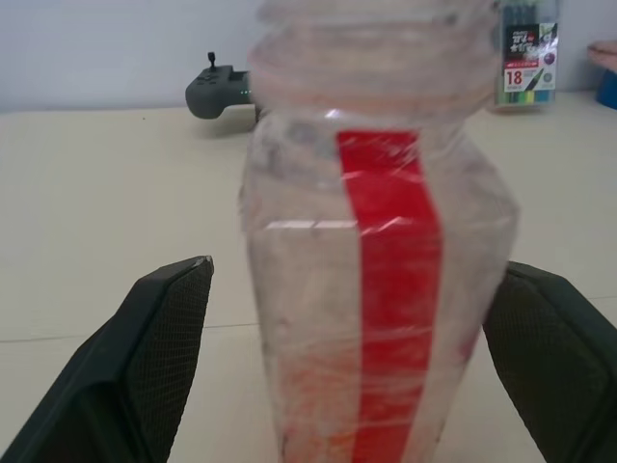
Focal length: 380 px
Q1. what depth is pixel 161,289 at
In cm, please. A rough figure will do.
A1. 7 centimetres.

Q2. How far does the camera sit from pixel 516,290? In cm, please. A rough figure will do.
A2. Close to 8 centimetres.

Q3. distance from pixel 516,290 to pixel 161,289? In cm, please. A rough figure will do.
A3. They're about 7 centimetres apart.

Q4. Let me know the depth of pixel 230,102. In cm, please. A rough figure will do.
A4. Looks like 38 centimetres.

Q5. Distance of pixel 548,438 from the lens? In cm, please. A rough figure will do.
A5. 7 centimetres or so.

Q6. Between pixel 546,290 and pixel 34,345, which is at greater depth?
A6. Pixel 34,345 is further away.

Q7. Pixel 166,326 is how far from the camera? In cm, please. A rough figure will do.
A7. It's roughly 7 centimetres from the lens.

Q8. How far does pixel 34,345 sit from pixel 546,290? In cm, please. A rough figure will do.
A8. I get 22 centimetres.

